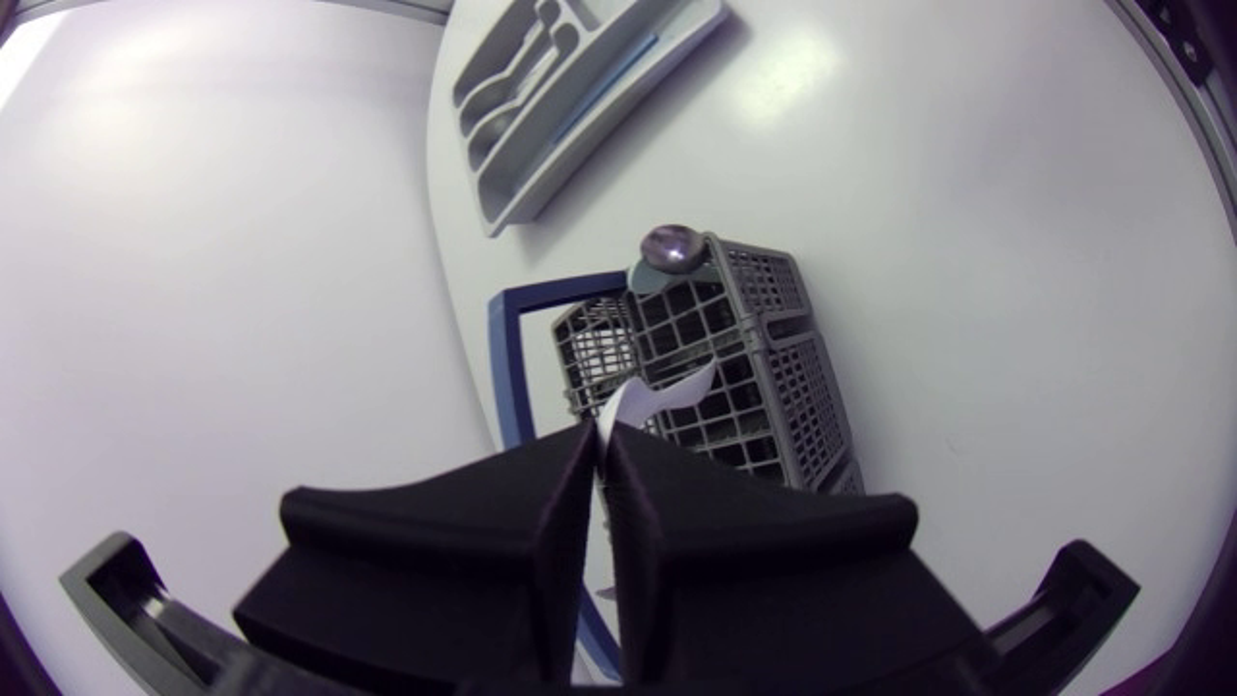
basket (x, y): column 762, row 368
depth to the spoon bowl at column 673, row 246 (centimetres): 21.8
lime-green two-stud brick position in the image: Not found.
